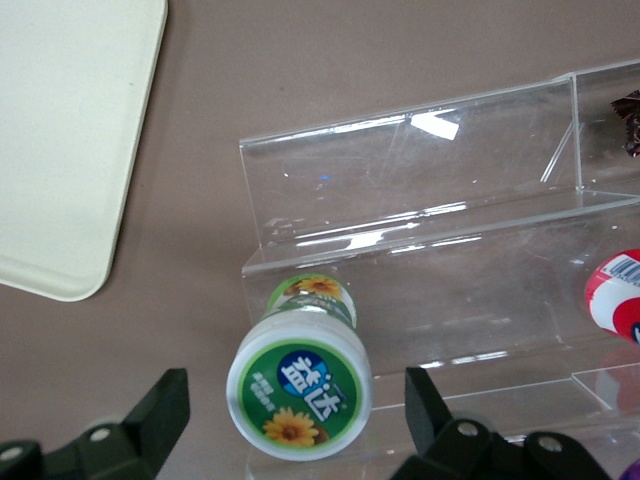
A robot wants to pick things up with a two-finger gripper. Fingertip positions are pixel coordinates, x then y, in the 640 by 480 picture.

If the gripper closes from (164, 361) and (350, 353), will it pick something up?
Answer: No

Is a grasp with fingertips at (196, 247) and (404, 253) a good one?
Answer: No

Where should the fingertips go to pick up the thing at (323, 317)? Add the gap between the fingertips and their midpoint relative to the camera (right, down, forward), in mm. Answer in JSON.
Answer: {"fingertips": [[220, 343], [392, 375]], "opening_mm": 77, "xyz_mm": [-8, 52, 170]}

